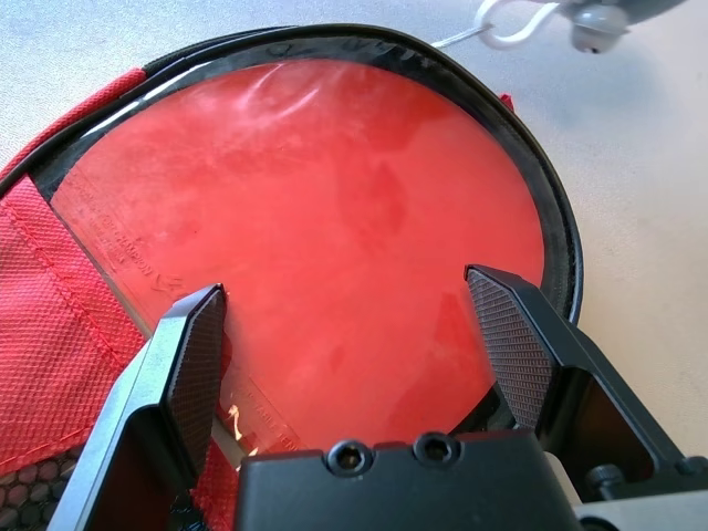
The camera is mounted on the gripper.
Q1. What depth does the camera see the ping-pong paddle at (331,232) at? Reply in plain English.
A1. That's 5.6 in.

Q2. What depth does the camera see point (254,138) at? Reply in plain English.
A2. That's 6.0 in.

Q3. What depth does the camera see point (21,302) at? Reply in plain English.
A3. That's 4.5 in.

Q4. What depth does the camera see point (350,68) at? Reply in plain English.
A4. That's 6.6 in.

